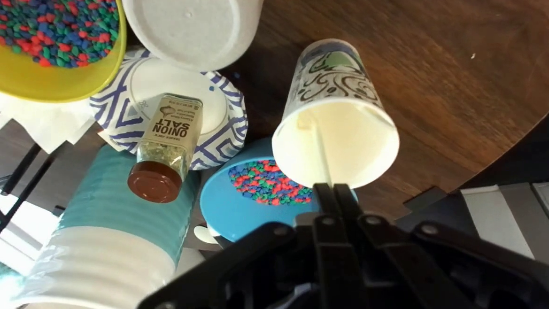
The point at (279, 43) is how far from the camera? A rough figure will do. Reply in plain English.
The depth is 32 cm.
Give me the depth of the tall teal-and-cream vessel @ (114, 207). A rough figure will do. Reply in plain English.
Looks like 35 cm.
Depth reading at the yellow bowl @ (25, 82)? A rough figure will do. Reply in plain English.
Its depth is about 30 cm.
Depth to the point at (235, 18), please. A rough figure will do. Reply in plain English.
The camera is 20 cm from the point at (235, 18).
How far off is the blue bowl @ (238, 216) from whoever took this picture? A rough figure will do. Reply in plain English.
Depth: 44 cm.
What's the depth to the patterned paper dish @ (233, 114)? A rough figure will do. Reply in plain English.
Depth: 34 cm.
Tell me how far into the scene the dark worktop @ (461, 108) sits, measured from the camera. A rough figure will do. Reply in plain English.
36 cm.
